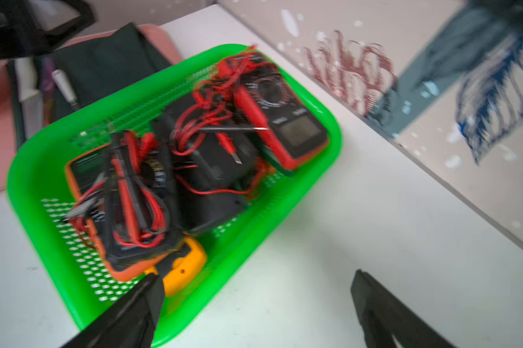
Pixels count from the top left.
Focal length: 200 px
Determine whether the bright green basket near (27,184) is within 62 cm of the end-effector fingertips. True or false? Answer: true
